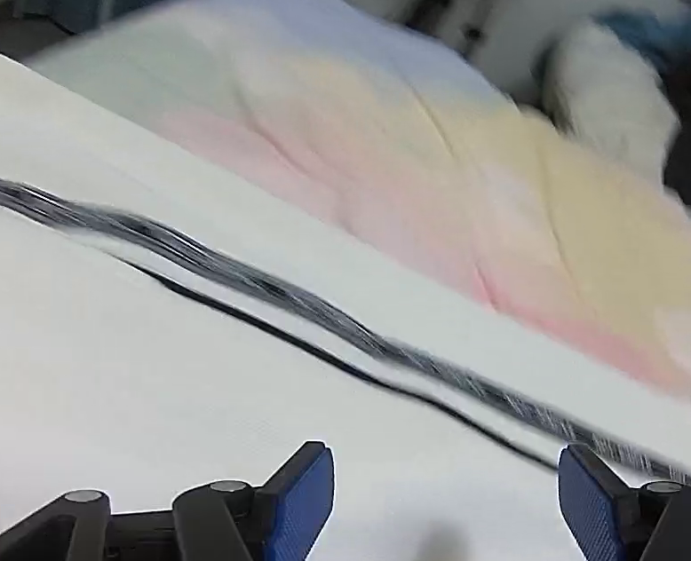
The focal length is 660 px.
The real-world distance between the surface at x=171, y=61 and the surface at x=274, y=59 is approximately 9.6 cm.
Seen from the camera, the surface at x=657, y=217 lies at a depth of 66.6 cm.
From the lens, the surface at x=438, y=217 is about 50.3 cm away.
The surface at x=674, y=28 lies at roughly 143.6 cm from the camera.
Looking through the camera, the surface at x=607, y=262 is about 57.8 cm away.
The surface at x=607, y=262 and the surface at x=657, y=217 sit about 14.3 cm from each other.
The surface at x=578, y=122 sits 120.2 cm from the camera.
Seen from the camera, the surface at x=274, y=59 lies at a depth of 56.2 cm.
